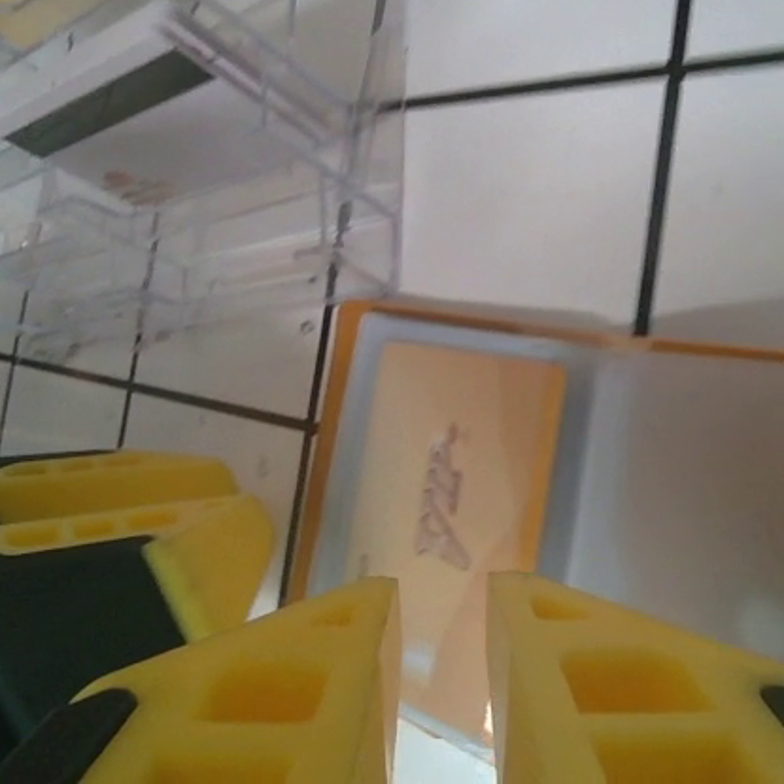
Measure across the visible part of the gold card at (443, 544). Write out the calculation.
True size ≈ 8.7 cm
Endpoints: (416, 710), (475, 354)
Size in pixels = √((475 − 416)² + (710 − 354)²) = 361 px
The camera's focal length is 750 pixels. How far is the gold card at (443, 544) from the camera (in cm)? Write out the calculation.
Depth = focal length × true size ÷ size in pixels = 750 × 8.7 ÷ 361 = 18.1 cm
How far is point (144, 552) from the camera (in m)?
0.144
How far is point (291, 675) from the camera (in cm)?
7.0
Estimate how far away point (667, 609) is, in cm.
14.6
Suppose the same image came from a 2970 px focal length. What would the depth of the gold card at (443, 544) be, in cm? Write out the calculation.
Depth = focal length × true size ÷ size in pixels = 2970 × 8.7 ÷ 361 = 71.6 cm
